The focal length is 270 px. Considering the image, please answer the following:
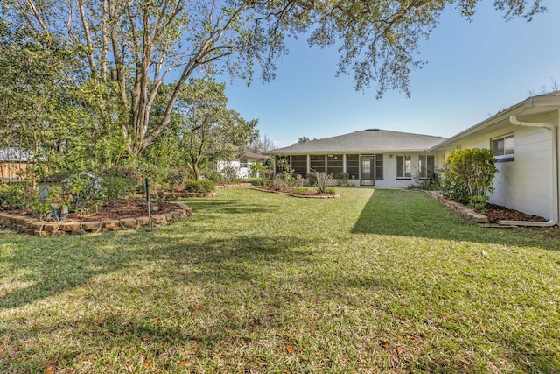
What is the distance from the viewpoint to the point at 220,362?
5.85ft

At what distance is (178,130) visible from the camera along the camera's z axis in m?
14.2

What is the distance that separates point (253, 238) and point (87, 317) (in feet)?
9.08

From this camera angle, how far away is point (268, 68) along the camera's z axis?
8281 mm

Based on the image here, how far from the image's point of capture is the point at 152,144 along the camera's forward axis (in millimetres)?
10039

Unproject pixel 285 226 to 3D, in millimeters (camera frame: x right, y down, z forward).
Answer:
(123, 854, 5750)

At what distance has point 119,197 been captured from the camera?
23.0 feet

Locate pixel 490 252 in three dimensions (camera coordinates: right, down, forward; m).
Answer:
(3.08, 0.96, 3.89)

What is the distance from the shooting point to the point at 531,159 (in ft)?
19.9

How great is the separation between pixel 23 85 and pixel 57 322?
6.38m

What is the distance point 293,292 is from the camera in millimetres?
2709

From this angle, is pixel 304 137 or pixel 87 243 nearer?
pixel 87 243

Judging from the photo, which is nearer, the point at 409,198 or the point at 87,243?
the point at 87,243

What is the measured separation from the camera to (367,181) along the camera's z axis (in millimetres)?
17250

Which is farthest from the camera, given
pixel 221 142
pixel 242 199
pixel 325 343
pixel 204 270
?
pixel 221 142

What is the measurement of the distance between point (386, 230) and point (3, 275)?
583cm

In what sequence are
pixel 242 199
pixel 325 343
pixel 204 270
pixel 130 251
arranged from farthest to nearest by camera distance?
1. pixel 242 199
2. pixel 130 251
3. pixel 204 270
4. pixel 325 343

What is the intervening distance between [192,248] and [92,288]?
5.01 feet

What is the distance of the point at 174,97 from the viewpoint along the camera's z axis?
8.91 metres

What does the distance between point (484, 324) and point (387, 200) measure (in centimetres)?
838

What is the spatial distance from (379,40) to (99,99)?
7811 mm

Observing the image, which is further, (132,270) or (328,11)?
(328,11)

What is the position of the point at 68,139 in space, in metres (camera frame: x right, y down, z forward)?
(-4.31, -0.96, 5.41)
